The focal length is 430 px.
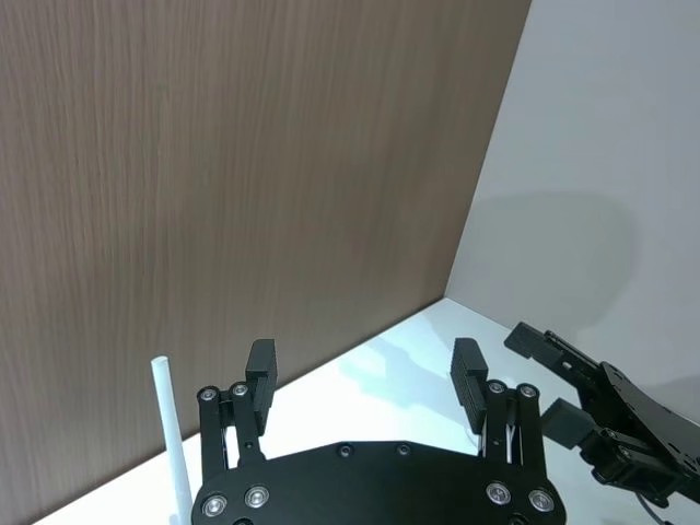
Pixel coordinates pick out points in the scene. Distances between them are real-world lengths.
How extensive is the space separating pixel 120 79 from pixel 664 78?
0.611 meters

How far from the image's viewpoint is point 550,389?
2.056 feet

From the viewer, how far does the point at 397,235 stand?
0.601m

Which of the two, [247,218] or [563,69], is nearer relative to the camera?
[247,218]

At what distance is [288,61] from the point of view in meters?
0.343

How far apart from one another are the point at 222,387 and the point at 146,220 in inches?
8.44

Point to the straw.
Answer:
(173, 438)

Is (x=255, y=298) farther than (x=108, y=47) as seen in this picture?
Yes

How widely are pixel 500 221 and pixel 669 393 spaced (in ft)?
1.163

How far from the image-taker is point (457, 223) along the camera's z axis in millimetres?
743

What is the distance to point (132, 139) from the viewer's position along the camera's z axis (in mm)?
275

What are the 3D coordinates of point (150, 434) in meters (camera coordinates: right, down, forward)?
(-0.184, 0.158, 0.396)

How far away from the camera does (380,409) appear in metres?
0.526

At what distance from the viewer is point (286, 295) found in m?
0.466

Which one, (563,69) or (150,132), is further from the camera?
(563,69)

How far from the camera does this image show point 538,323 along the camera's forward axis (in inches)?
28.67

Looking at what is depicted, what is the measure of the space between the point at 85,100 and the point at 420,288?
1.913 feet

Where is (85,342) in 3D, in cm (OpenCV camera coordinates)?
(-19.1, 5.7, 30.9)
